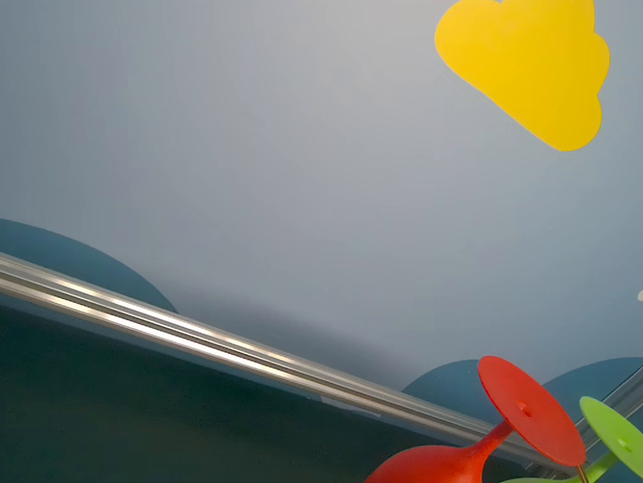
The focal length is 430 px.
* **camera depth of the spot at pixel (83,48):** 40 centimetres
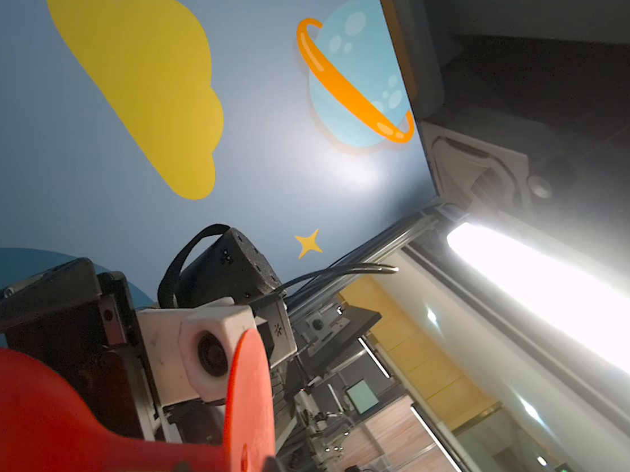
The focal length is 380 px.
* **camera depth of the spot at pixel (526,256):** 70 centimetres
